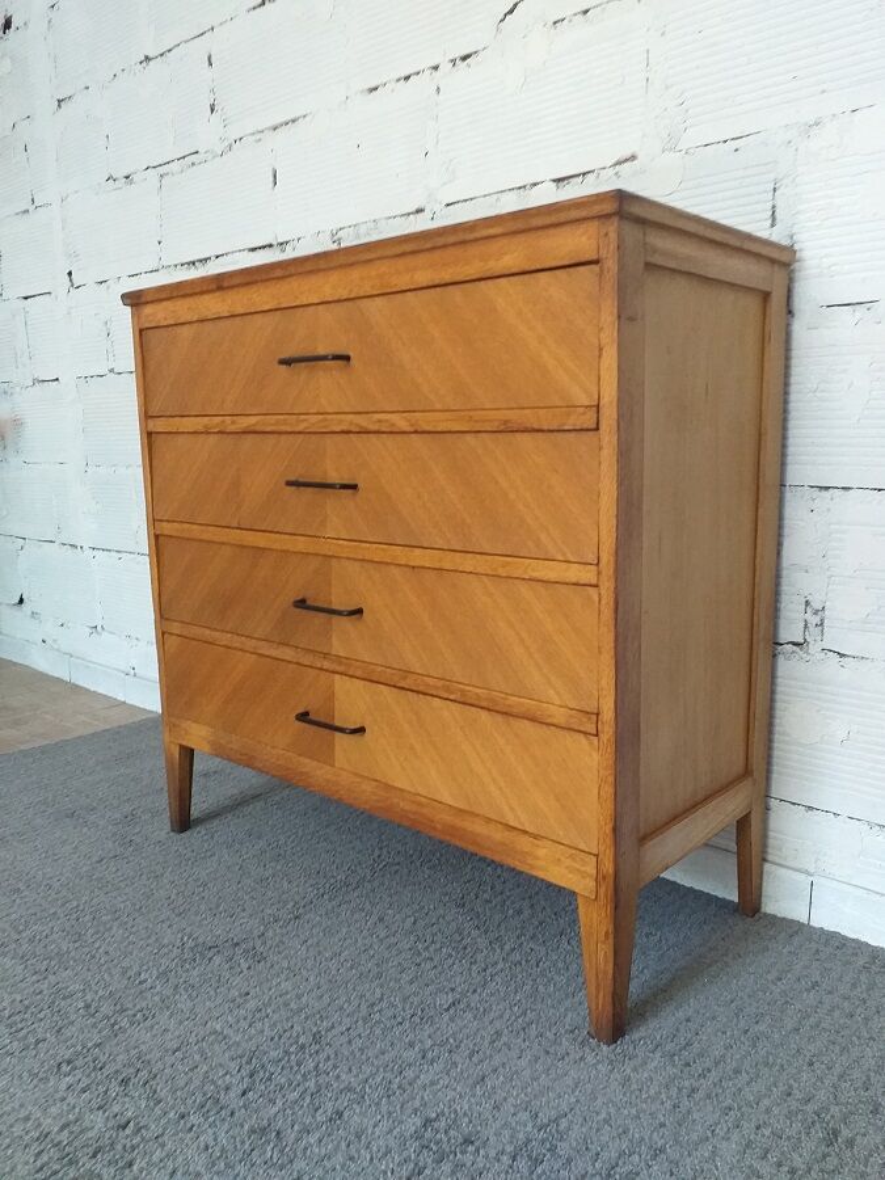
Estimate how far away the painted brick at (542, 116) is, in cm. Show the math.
Endpoints: (438, 100), (647, 100)
Physical size ≈ 32.6 cm
Size in pixels = 647 − 438 = 209 px
Focal length ≈ 890 px
Depth = focal length × physical size / size in pixels = 890 × 32.6 / 209 = 138.8 cm
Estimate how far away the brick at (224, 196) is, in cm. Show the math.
Endpoints: (240, 146), (240, 251)
Physical size ≈ 22.4 cm
Size in pixels = 251 − 146 = 105 px
Depth = focal length × physical size / size in pixels = 890 × 22.4 / 105 = 189.9 cm
